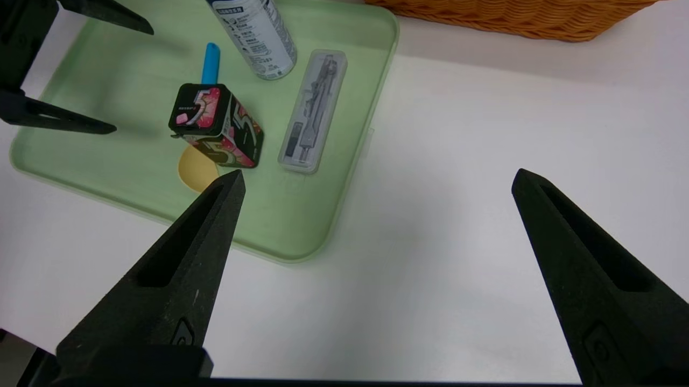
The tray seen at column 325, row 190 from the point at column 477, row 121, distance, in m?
Straight line: 0.148 m.
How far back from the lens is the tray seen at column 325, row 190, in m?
0.311 m or so.
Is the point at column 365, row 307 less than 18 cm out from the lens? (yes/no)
No.
